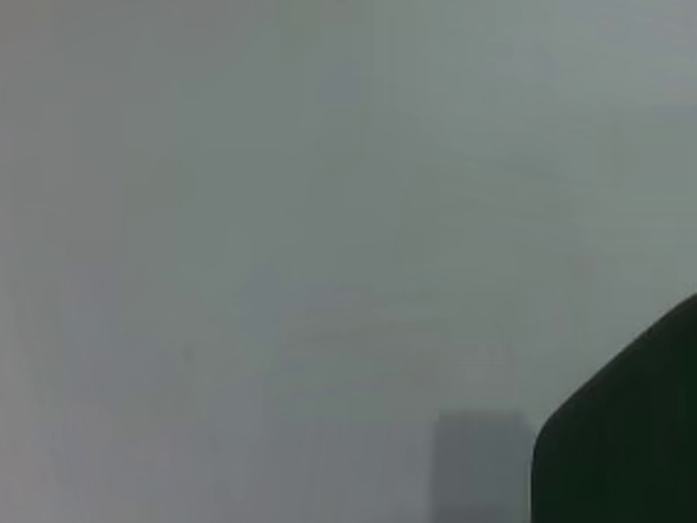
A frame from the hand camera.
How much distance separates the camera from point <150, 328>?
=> About 11.7 in
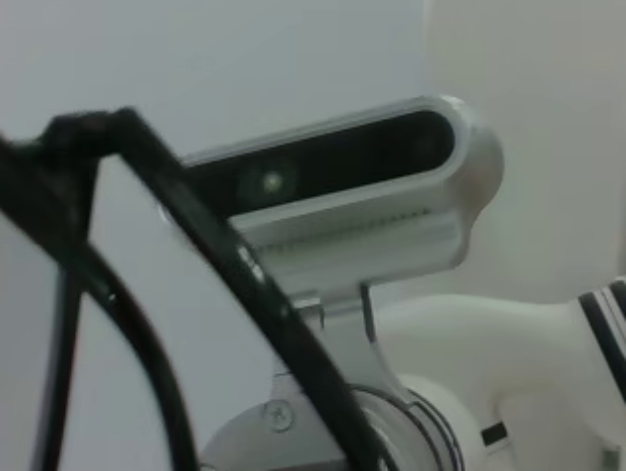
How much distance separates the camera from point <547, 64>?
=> About 69.3 in
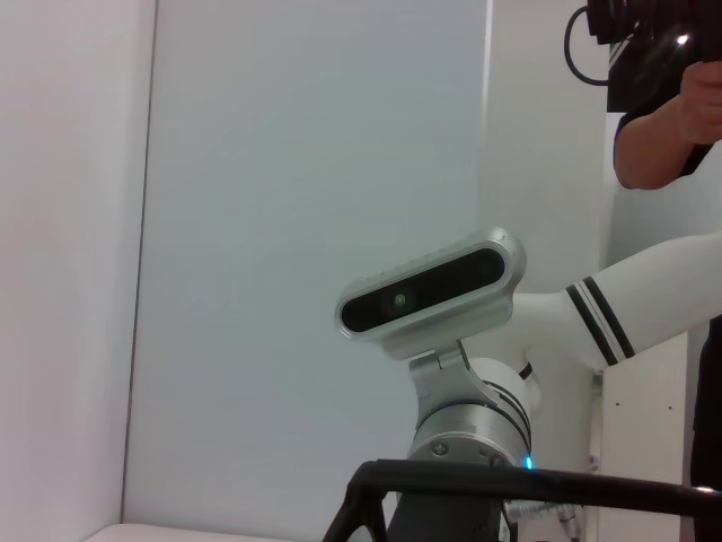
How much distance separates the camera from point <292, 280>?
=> About 30.4 in
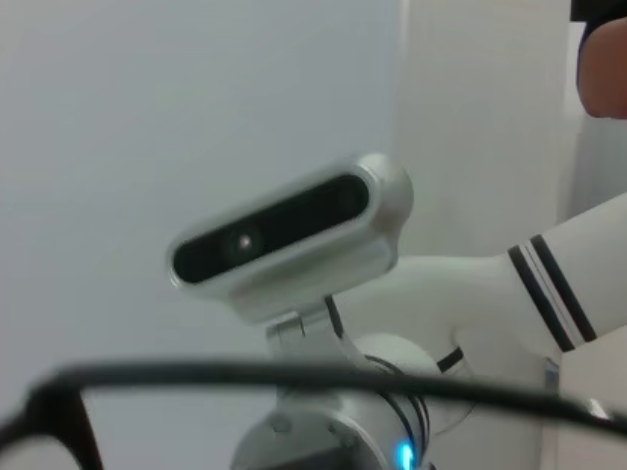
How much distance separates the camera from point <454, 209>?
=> About 66.1 in
